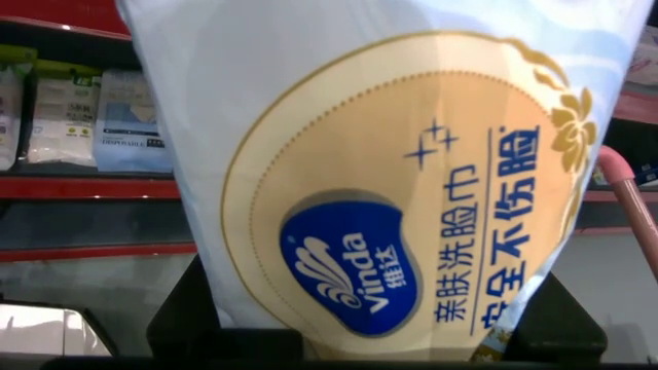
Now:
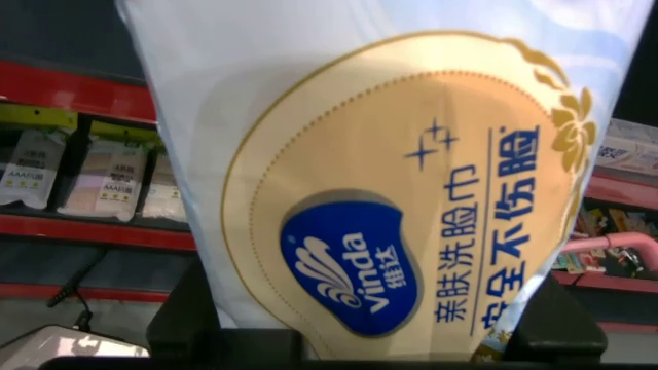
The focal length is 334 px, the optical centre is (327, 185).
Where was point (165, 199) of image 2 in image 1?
[59, 139]
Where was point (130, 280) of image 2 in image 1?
[44, 237]
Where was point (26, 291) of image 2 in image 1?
out of view
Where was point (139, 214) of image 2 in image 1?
[23, 159]
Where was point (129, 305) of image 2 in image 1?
[48, 266]
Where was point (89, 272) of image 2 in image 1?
out of view
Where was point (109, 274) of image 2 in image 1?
[15, 234]
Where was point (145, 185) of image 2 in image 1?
[27, 122]
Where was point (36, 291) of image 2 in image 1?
out of view
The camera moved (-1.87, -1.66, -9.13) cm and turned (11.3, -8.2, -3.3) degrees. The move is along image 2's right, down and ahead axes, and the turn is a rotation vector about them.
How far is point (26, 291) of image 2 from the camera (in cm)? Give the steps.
Same point in image 1: out of view, so can't triangulate
Depth by eye ≈ 91.0 cm
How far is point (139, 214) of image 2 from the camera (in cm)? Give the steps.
Same point in image 1: (23, 159)
Lens distortion: small
With the camera's turn undone = (23, 159) rotated by (-11.3, 8.2, 3.3) degrees = (101, 210)
Shift in x = 101 − 139 = -38 px
Pixels from centre = 101 − 327 = -226 px
Depth = (focal length × move right − pixels from centre × move ahead) / shift = (334 × (-1.87) − (-226) × (-9.13)) / (-38) = (-624.58 − 2063.38) / (-38) = -2687.96 / (-38) = 70.7 cm
